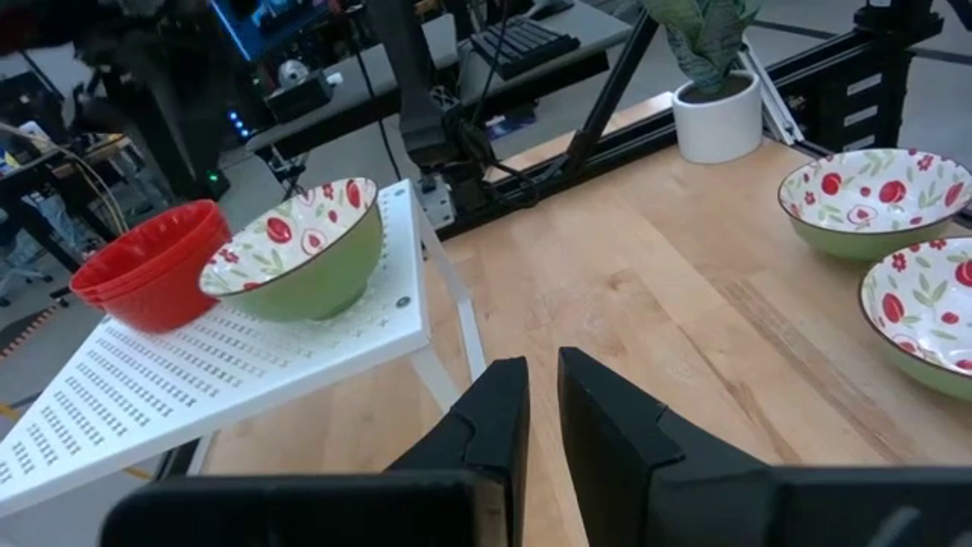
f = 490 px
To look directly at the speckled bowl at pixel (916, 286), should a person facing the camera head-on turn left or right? left
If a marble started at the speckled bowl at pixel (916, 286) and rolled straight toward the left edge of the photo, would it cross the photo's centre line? yes
